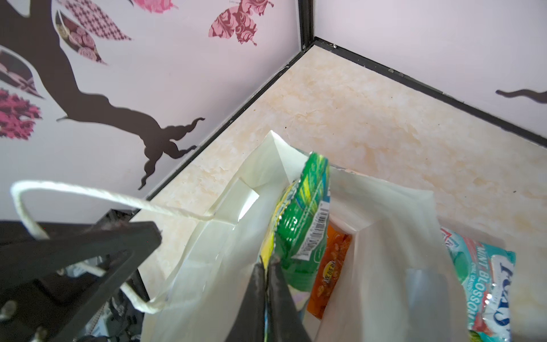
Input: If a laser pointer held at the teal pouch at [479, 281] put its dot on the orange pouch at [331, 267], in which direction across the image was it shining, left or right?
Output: left
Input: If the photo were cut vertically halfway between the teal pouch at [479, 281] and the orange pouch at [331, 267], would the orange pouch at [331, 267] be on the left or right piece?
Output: left
